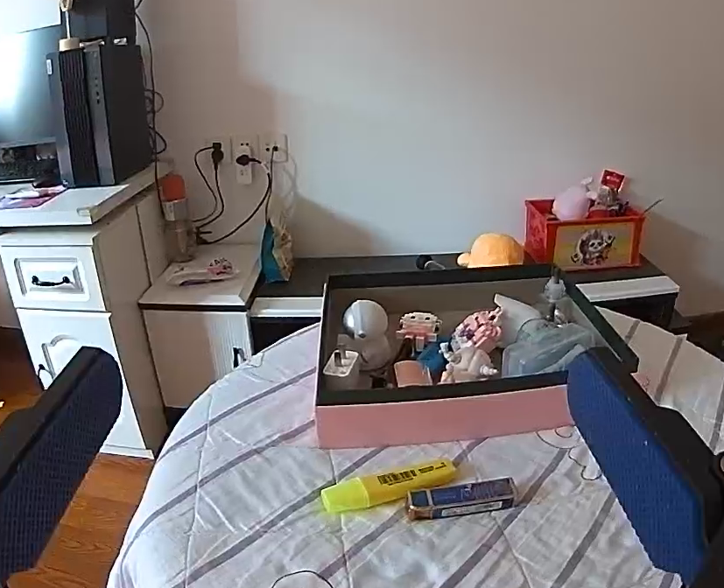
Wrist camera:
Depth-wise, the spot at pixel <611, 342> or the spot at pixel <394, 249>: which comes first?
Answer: The spot at pixel <611, 342>
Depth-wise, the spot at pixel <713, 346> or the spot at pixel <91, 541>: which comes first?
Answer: The spot at pixel <91, 541>
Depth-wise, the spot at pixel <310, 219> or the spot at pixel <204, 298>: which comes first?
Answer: The spot at pixel <204, 298>
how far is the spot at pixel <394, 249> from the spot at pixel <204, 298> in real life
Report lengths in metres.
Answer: Roughly 0.63 m
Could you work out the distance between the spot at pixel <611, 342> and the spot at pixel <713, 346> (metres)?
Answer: Roughly 1.64 m
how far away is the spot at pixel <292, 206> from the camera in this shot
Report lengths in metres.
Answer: Roughly 1.64 m
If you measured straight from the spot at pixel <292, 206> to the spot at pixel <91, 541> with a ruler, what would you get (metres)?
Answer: Roughly 1.13 m
